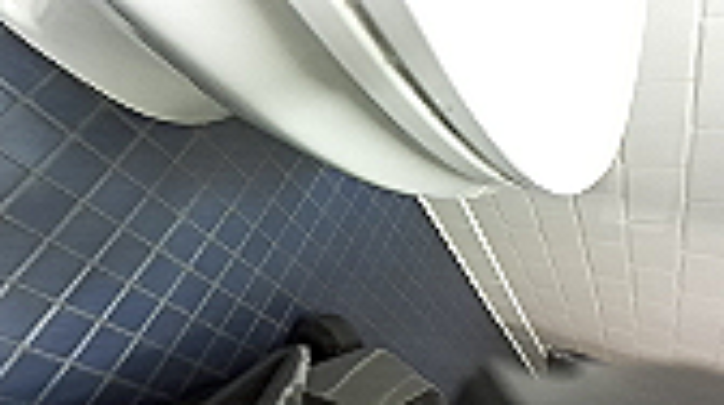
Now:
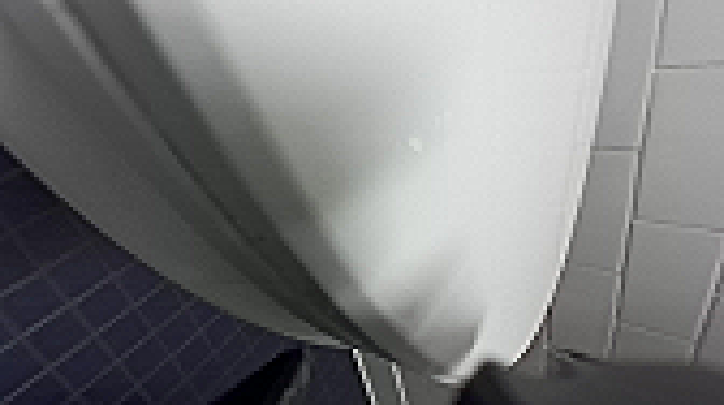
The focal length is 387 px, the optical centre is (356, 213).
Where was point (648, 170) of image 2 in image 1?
out of view
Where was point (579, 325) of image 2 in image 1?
[653, 142]
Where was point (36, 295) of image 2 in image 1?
[186, 234]
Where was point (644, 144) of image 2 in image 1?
out of view
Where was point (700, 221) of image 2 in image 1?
out of view
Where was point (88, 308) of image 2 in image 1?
[223, 236]
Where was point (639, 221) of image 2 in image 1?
[711, 18]
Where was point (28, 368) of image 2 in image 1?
[201, 288]
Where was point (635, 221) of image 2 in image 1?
[706, 20]
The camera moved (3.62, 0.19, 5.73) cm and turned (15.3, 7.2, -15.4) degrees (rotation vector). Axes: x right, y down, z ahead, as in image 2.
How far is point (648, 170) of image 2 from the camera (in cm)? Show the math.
Same point in image 1: out of view, so can't triangulate
Depth ≈ 37.4 cm
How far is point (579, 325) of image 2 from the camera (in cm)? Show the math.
Same point in image 1: (653, 142)
Lens distortion: small
Corrected for the turn = (653, 142) rotated by (-15.3, -7.2, 15.4) degrees = (580, 316)
Disparity in y = 316 − 325 = -9 px, too small to triangulate
Depth ≈ 51.5 cm
